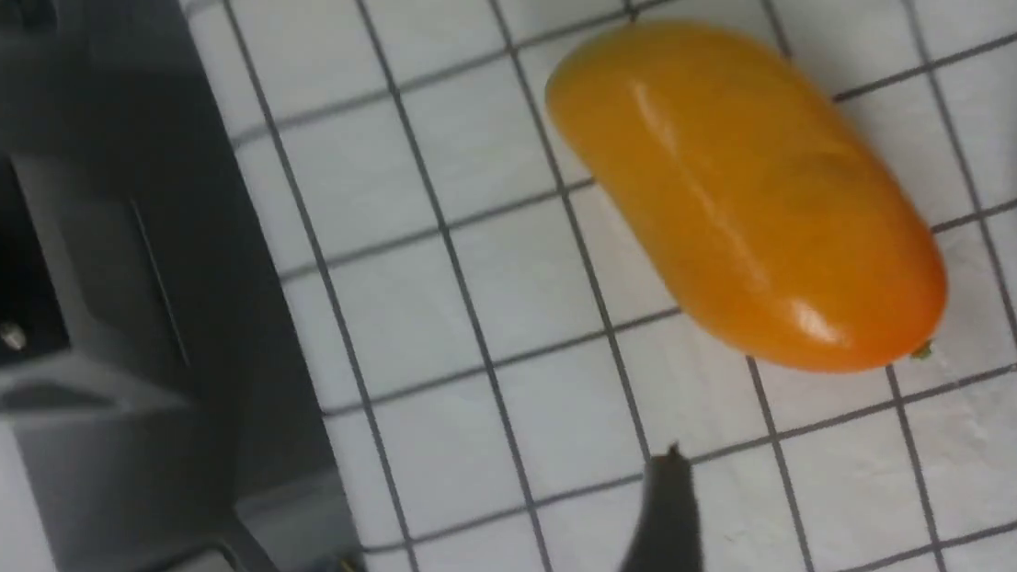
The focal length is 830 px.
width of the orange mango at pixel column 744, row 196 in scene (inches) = 2.5
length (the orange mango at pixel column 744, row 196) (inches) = 4.6
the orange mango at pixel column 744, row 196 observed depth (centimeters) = 22.2
